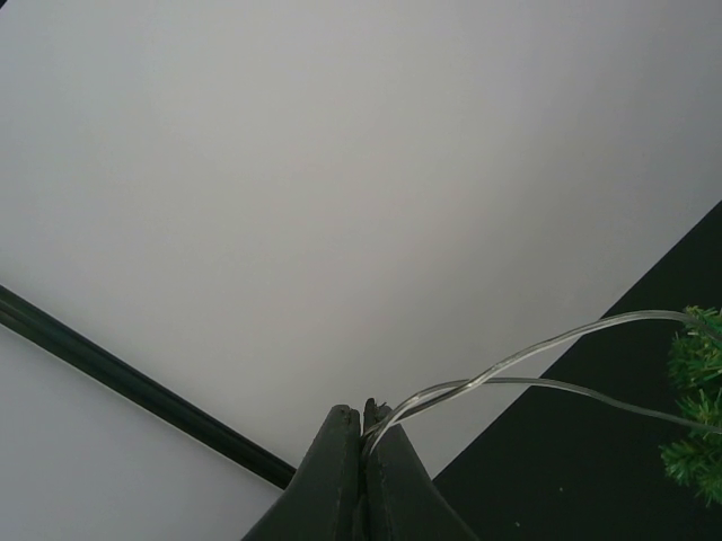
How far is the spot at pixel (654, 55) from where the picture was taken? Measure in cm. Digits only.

67.3

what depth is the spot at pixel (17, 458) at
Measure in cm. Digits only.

45.4

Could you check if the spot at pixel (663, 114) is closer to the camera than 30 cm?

no

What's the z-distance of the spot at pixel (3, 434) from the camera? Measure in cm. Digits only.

46.3

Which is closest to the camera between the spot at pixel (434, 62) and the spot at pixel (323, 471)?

spot at pixel (323, 471)

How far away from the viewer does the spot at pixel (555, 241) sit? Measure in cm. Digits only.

74.1

